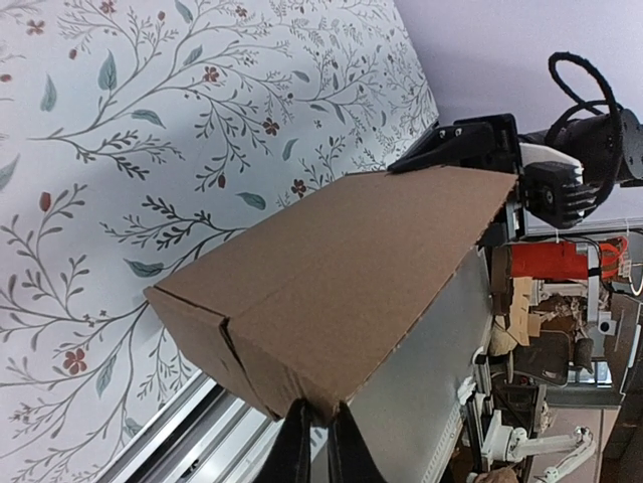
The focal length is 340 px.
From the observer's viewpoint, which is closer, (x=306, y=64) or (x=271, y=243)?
(x=271, y=243)

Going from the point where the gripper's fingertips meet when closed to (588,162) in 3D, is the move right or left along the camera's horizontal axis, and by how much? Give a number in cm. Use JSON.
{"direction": "right", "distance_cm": 21.2}

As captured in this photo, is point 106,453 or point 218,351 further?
point 106,453

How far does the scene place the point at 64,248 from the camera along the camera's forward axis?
0.165 meters

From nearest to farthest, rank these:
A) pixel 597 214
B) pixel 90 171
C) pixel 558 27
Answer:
1. pixel 90 171
2. pixel 558 27
3. pixel 597 214

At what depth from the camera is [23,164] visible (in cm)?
14.5

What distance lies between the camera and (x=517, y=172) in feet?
0.745

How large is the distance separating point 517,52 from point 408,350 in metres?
0.590

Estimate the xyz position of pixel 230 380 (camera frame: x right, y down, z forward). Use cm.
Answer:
(-3.8, 6.3, 13.8)

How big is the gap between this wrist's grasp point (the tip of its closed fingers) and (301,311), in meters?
0.034

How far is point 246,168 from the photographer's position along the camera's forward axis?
10.86 inches

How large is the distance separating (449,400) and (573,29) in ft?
2.517

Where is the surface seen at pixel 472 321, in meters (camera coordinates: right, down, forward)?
(0.355, 0.195, 0.718)

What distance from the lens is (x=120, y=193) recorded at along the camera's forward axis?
194mm

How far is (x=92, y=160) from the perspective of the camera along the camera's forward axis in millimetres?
180

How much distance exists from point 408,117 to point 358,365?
522 millimetres

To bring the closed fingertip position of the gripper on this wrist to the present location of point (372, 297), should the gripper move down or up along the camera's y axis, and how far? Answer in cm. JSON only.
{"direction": "up", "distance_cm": 3.3}

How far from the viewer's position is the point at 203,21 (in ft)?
0.804

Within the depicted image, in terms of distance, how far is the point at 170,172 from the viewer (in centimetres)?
22.3

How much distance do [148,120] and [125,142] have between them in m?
0.025

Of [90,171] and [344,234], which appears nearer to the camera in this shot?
[344,234]

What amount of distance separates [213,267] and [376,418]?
1.102ft

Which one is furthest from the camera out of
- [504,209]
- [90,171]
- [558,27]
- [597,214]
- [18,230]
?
[597,214]

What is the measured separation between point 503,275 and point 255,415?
771 millimetres

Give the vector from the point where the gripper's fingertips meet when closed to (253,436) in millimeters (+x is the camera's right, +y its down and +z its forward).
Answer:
(-55, 116, 161)

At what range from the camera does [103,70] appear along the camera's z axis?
0.184 metres

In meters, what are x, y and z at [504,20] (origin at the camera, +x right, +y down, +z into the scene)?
(0.364, -0.421, 0.510)
